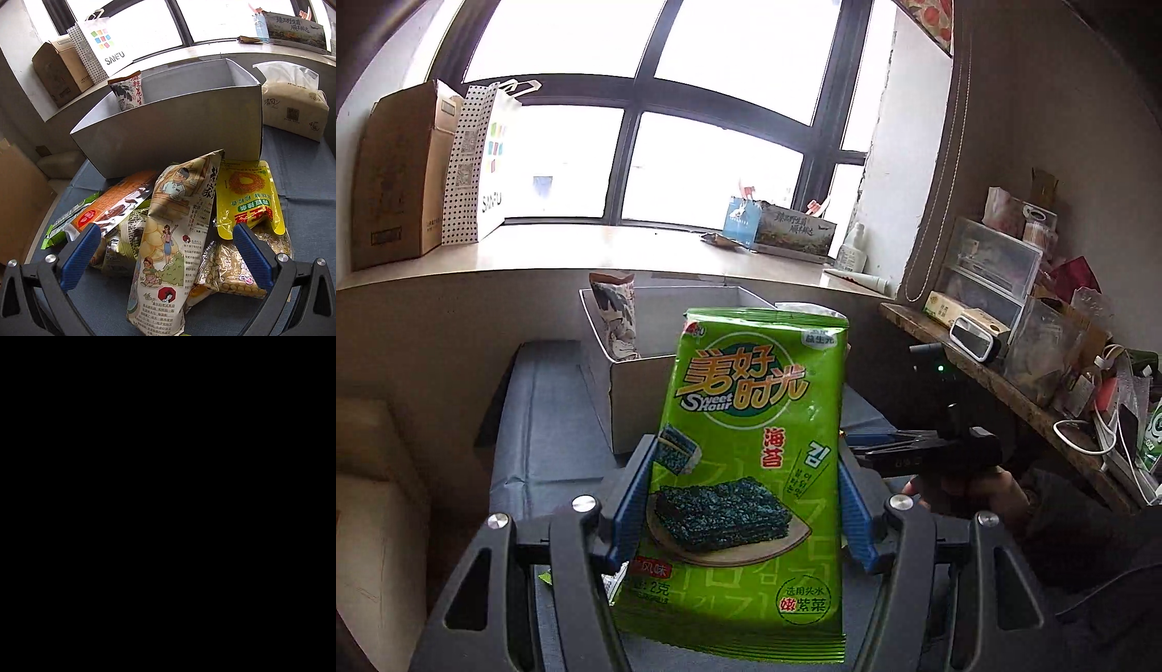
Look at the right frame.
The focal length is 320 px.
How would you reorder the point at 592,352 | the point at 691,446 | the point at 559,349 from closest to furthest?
the point at 691,446 → the point at 592,352 → the point at 559,349

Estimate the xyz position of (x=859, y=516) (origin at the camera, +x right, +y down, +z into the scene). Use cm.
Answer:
(3.2, 4.3, 7.5)

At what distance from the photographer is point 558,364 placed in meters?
0.439

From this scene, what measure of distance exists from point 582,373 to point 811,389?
0.418 metres

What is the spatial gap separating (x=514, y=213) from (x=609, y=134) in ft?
1.319

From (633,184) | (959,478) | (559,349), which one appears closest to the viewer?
(959,478)

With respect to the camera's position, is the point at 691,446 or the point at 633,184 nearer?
the point at 691,446

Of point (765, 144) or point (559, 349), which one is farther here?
point (765, 144)

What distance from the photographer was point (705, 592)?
0.074 metres

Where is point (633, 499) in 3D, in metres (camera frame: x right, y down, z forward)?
(-0.032, 0.041, 0.082)

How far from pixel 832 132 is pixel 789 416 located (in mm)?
1322

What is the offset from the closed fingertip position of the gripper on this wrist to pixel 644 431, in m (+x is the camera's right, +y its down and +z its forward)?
(-0.108, 0.045, 0.201)

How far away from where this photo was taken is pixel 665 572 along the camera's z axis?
0.078m

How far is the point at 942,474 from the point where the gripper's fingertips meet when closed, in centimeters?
18.3

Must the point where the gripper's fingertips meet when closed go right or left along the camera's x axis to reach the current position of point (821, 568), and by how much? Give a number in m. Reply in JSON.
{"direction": "right", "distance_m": 0.024}

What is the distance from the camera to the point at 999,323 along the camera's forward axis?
654 mm

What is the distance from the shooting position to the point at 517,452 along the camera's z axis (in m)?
0.277

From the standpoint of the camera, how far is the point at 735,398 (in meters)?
0.112

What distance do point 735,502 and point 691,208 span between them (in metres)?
1.131

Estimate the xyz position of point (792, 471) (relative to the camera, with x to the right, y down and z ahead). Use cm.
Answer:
(1.7, 3.7, 9.9)

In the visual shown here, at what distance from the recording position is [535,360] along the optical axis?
430 millimetres

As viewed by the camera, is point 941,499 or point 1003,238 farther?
point 1003,238

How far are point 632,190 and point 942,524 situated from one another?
112.5 cm

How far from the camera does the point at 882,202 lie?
33.56 inches

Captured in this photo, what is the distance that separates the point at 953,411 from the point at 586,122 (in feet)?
3.767

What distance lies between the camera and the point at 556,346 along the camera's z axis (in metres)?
0.479

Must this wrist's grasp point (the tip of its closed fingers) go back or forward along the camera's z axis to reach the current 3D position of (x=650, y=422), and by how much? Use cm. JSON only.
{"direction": "forward", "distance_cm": 20.1}
